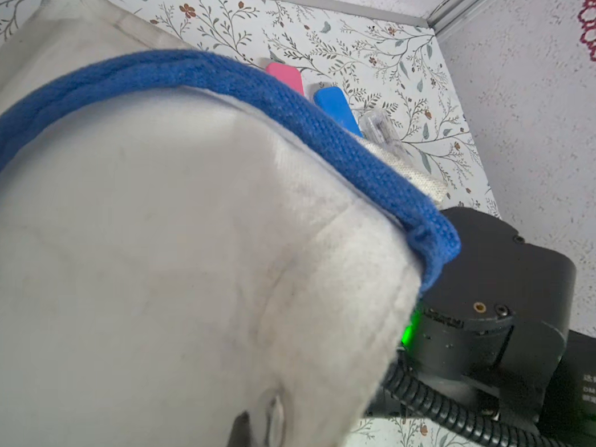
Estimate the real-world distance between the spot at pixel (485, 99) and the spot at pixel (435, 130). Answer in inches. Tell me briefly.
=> Around 7.8 in.
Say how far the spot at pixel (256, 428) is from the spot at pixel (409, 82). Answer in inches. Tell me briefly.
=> I'd say 24.4 in.
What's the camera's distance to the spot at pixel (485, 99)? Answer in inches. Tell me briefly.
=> 29.3 in, roughly.
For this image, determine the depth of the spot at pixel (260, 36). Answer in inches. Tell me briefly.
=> Estimated at 18.7 in.
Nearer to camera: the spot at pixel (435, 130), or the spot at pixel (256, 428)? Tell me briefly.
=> I'd say the spot at pixel (256, 428).
